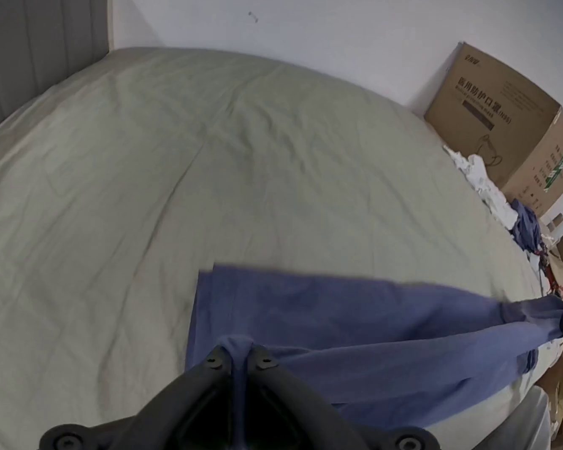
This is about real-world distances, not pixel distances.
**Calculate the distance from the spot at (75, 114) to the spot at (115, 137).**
Approx. 15.1 cm.

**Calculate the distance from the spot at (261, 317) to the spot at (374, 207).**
Approx. 24.4 cm.

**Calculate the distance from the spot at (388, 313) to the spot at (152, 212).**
Approx. 27.3 cm.

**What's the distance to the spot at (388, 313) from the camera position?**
Approx. 23.4 cm.

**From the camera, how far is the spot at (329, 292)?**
Approx. 22.7 cm.

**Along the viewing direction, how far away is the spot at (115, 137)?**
Approx. 28.4 cm.

